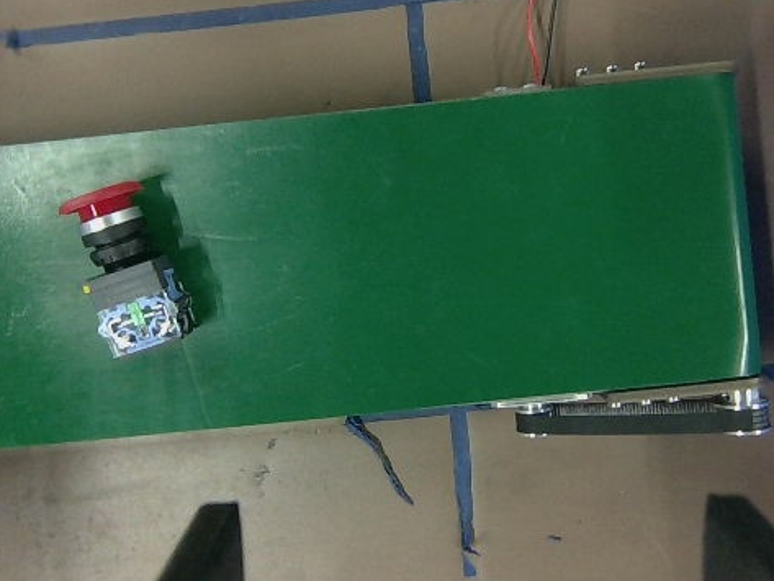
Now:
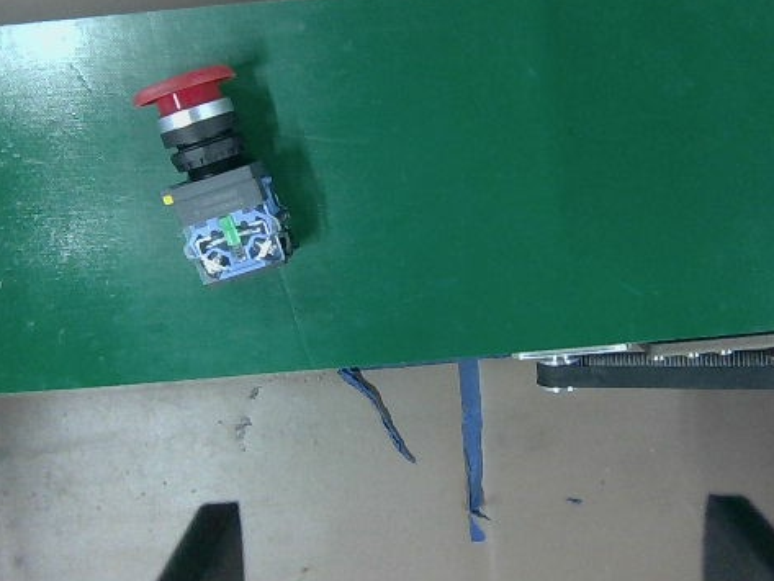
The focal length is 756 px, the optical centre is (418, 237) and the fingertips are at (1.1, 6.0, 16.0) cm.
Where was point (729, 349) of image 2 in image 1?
[675, 397]
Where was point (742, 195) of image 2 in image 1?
[677, 267]
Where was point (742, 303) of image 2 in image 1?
[682, 357]
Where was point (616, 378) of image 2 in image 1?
[584, 425]
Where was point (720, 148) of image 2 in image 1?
[656, 228]
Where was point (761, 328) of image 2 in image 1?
[698, 378]
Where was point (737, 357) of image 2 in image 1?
[684, 404]
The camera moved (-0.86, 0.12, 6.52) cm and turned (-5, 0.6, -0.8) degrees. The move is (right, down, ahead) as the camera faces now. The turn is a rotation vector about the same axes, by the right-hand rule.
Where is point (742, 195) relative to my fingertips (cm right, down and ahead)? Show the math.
In image 1: (677, 267)
Lens distortion: small
With the camera's turn undone = (677, 267) rotated by (5, -0.6, 0.8) degrees = (668, 205)
Shift in x = 668 − 742 = -74 px
Pixels from centre = 668 − 418 = 250 px
Depth = (focal length × move right − pixels from centre × move ahead) ÷ shift = (756 × (-0.86) − 250 × 6.52) ÷ (-74) = (-650.16 − 1630) ÷ (-74) = -2280.16 ÷ (-74) = 30.8 cm
Right of the camera = (x − centre x) × depth ÷ focal length = (742 − 418) × 30.8 ÷ 756 = 13.2 cm
Down from the camera = (y − centre y) × depth ÷ focal length = (195 − 237) × 30.8 ÷ 756 = -1.7 cm
From the fingertips = (right, down, depth) − fingertips = (13.2, -1.7, 30.8) − (1.1, 6.0, 16.0) = (12.1, -7.7, 14.8) cm
Between the fingers? no
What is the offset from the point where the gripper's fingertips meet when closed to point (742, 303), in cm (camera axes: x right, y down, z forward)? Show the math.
In image 1: (682, 357)
Lens distortion: small
With the camera's turn undone = (682, 357) rotated by (5, -0.6, 0.8) degrees = (669, 293)
Shift in x = 669 − 742 = -73 px
Pixels from centre = 669 − 418 = 251 px
Depth = (focal length × move right − pixels from centre × move ahead) ÷ shift = (756 × (-0.86) − 251 × 6.52) ÷ (-73) = (-650.16 − 1636.52) ÷ (-73) = -2286.68 ÷ (-73) = 31.3 cm
Right of the camera = (x − centre x) × depth ÷ focal length = (742 − 418) × 31.3 ÷ 756 = 13.4 cm
Down from the camera = (y − centre y) × depth ÷ focal length = (303 − 237) × 31.3 ÷ 756 = 2.7 cm
From the fingertips = (right, down, depth) − fingertips = (13.4, 2.7, 31.3) − (1.1, 6.0, 16.0) = (12.3, -3.3, 15.3) cm
Between the fingers? no
